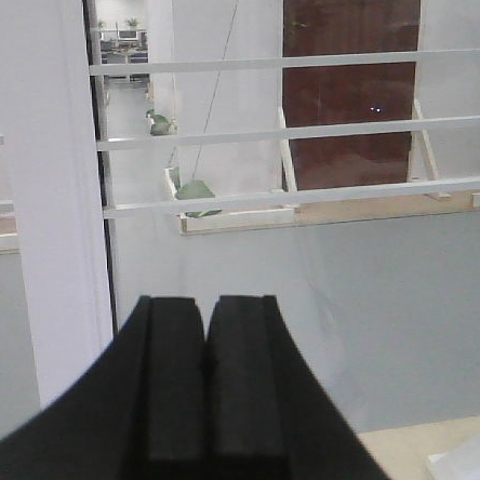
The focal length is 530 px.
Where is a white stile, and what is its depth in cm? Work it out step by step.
Pixel: (54, 176)
Endpoints: (11, 183), (98, 170)
Size in pixels = √((98 - 11)² + (183 - 170)²) = 88 px
Physical size ≈ 7.8 cm
Depth = focal length · physical size / size in pixels = 530 · 7.8 / 88 = 47.0 cm
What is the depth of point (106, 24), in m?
0.526
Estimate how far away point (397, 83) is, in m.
0.514
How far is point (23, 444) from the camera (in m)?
0.089
